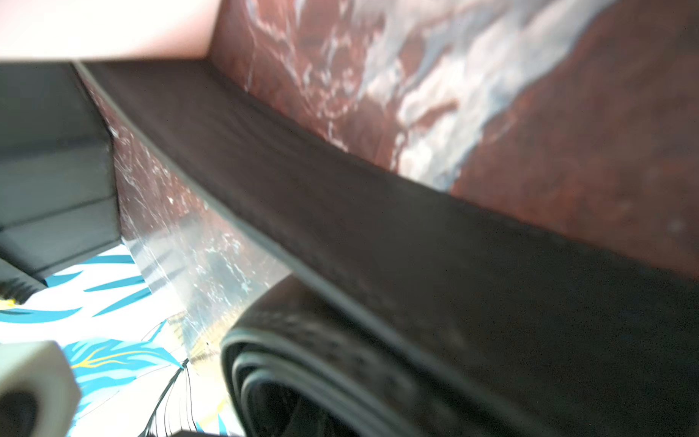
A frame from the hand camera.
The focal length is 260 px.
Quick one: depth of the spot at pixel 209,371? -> 35.5 cm from the camera.
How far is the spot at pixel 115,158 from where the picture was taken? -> Somewhere near 23.3 cm.
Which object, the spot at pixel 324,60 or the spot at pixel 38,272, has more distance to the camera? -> That would be the spot at pixel 38,272.
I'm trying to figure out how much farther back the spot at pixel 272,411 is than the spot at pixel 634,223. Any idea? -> That's about 4.3 cm.
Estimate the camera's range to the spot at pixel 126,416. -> Its depth is about 45.5 cm.
